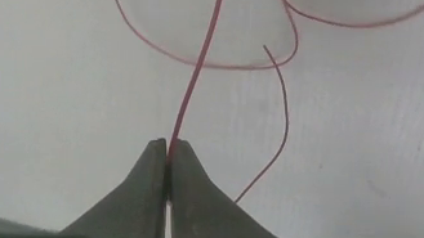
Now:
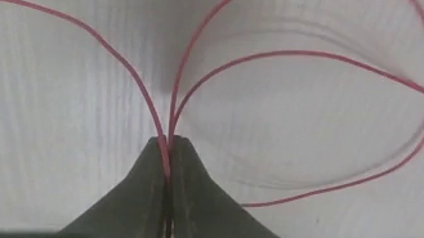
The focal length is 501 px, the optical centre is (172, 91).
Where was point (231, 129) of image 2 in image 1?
[341, 54]
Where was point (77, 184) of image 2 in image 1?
[225, 106]
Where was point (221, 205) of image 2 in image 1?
on the gripper
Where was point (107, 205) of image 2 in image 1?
on the gripper
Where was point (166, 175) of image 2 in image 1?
on the gripper
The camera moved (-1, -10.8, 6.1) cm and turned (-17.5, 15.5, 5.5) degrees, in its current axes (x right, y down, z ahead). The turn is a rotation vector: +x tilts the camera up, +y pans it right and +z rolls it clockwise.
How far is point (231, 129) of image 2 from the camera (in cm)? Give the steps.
Same point in image 1: (341, 54)
Lens distortion: small
Corrected for the turn = (341, 54) rotated by (17.5, -15.5, -5.5) degrees = (194, -113)
Disparity in y = -113 - 129 = -242 px
Pixels from centre = -113 - 91 = -204 px
Depth = (focal length * move down - pixels from centre * move ahead) / disparity = (501 * (-10.8) - (-204) * 6.1) / (-242) = (-5410.8 - (-1244.4)) / (-242) = -4166.4 / (-242) = 17.2 cm
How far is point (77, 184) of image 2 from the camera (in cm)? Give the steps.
Same point in image 1: (225, 106)
Lens distortion: small
Corrected for the turn = (225, 106) rotated by (17.5, -15.5, -5.5) degrees = (81, -51)
Disparity in y = -51 - 184 = -235 px
Pixels from centre = -51 - 91 = -142 px
Depth = (focal length * move down - pixels from centre * move ahead) / disparity = (501 * (-10.8) - (-142) * 6.1) / (-235) = (-5410.8 - (-866.2)) / (-235) = -4544.6 / (-235) = 19.3 cm
